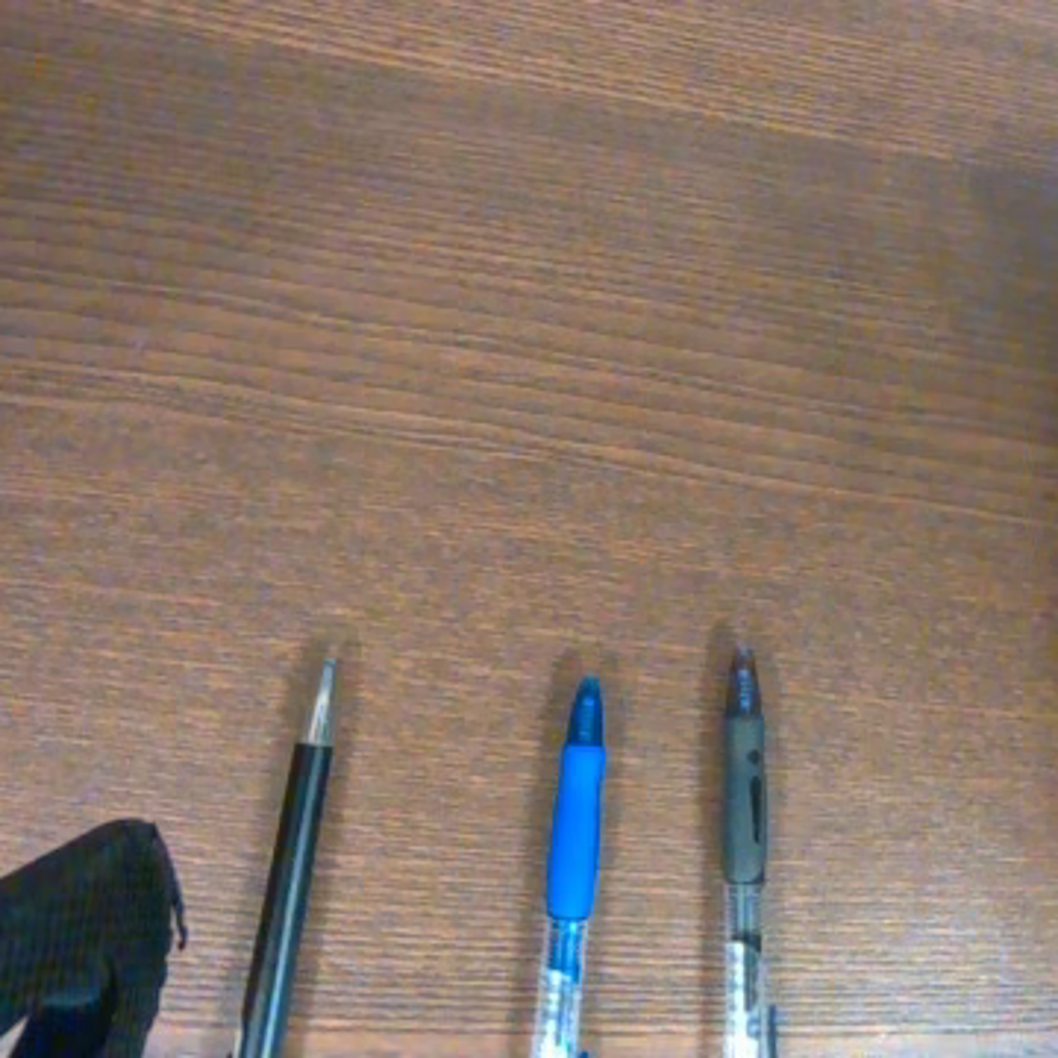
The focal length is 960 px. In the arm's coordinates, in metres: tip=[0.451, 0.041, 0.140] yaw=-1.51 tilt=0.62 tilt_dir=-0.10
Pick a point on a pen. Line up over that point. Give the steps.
Pen: at (583, 753)
Going straight down, the gripper lands at: (579, 758)
Error right in the picture ~ 0.001 m
Error up in the picture ~ 0.001 m
Picture right, in the arm's axes = (cos(yaw), sin(yaw)) = (cos(-1.51), sin(-1.51)) = (0.061, -0.998)
Picture up, in the arm's axes = (-sin(yaw), cos(yaw)) = (0.998, 0.061)
Move = error right * picture right + error up * picture up = 0.001 * (0.061, -0.998) + 0.001 * (0.998, 0.061) = (0.001, -0.001) m
Target = tip + move = (0.451, 0.041) + (0.001, -0.001) = (0.452, 0.040) m
Distance to move = sqrt(0.001**2 + (-0.001)**2) = 0.001 m
Lined up before the move (within 0.02 m)? 0.001 < 0.02, so yes
